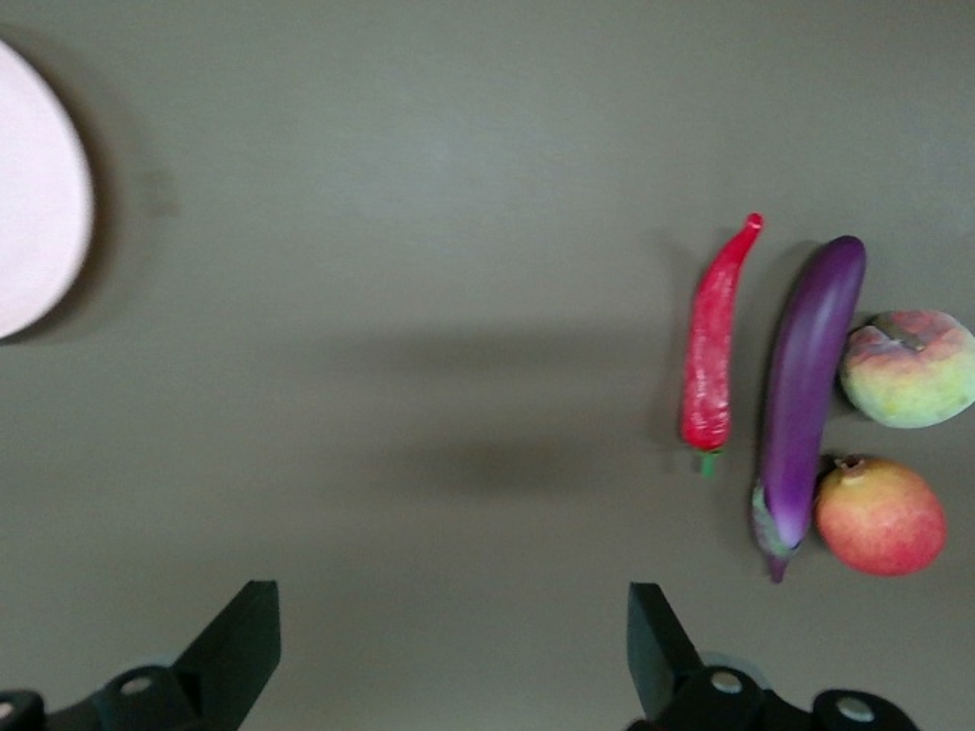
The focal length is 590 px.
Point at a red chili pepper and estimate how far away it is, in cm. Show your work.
Location: (706, 425)
Opposite edges: (698, 448), (732, 237)
Size in pixels = √((732 − 698)² + (448 − 237)²) = 214 px
Actual size ≈ 14.1 cm
Distance = focal length × actual size / size in pixels = 590 × 14.1 / 214 = 38.9 cm
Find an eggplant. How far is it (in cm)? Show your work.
Location: (817, 316)
Opposite edges: (766, 555), (834, 239)
Size in pixels = √((834 − 766)² + (555 − 239)²) = 323 px
Actual size ≈ 22.4 cm
Distance = focal length × actual size / size in pixels = 590 × 22.4 / 323 = 40.9 cm
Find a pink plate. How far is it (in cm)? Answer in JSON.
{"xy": [46, 178], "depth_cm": 36.6}
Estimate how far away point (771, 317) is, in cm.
41.1
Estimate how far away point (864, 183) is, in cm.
39.1
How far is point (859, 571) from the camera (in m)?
0.408
